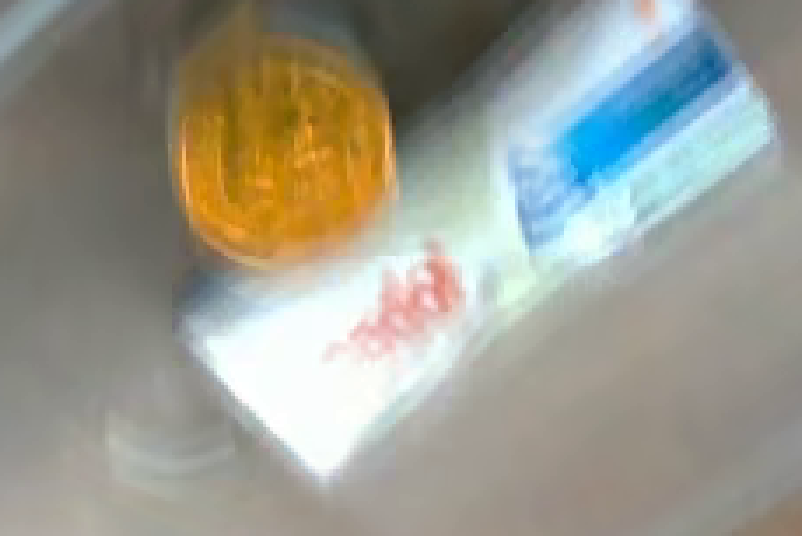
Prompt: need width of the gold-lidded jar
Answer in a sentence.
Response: A gripper closing on the gold-lidded jar needs an opening of about 1.5 inches.

